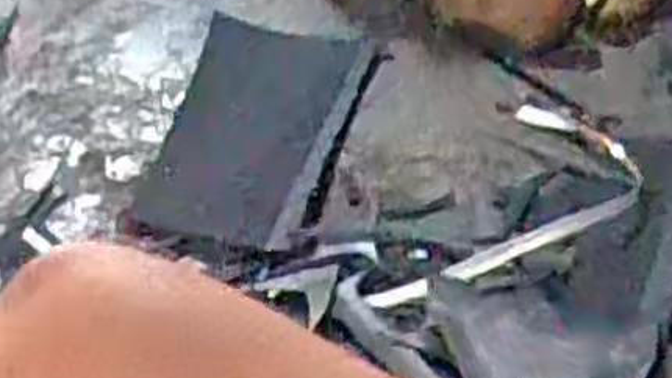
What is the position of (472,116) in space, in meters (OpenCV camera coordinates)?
(0.107, -0.058, 0.938)

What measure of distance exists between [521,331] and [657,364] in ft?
0.281

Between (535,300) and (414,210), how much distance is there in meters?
0.115

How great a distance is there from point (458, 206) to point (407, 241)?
0.201 ft

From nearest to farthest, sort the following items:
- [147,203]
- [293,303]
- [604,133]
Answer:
[293,303] → [147,203] → [604,133]

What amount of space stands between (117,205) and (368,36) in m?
0.330

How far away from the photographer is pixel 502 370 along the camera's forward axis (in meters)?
0.756

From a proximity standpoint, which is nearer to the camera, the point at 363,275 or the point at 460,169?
the point at 363,275

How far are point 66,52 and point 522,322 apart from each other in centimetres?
44.3

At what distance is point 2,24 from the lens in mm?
984

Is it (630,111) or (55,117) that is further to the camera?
(630,111)

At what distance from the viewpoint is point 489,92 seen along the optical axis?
3.122 feet

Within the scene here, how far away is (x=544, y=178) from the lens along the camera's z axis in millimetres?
909

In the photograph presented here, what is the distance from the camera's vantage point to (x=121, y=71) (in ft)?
3.179

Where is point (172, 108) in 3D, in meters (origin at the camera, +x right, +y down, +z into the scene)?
(-0.133, -0.065, 0.953)

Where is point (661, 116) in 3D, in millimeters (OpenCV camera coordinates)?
(268, -60, 991)

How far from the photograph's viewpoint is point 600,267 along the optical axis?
2.728 feet

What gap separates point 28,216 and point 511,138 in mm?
374

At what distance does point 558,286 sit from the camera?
817 mm

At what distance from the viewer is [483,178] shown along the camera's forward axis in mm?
901

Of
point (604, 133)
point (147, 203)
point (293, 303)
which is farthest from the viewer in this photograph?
point (604, 133)

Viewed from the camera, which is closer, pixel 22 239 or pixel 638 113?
pixel 22 239

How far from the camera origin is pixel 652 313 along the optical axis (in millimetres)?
809
